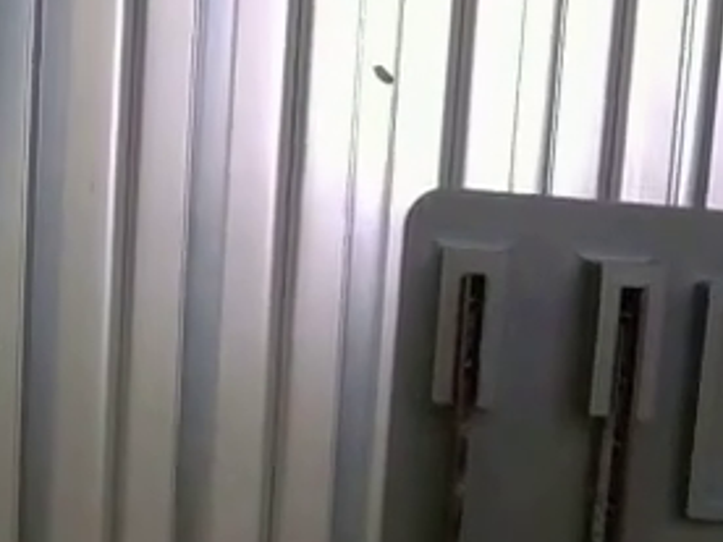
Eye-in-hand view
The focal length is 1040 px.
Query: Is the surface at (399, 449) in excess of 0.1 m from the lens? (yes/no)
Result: Yes.
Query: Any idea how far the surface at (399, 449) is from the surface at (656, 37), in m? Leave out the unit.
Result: 0.120
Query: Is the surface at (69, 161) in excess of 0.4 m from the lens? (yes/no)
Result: No.
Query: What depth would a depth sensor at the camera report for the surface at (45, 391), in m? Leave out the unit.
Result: 0.267
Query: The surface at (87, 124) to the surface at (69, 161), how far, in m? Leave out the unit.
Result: 0.010
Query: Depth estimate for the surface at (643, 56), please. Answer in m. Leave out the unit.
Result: 0.257
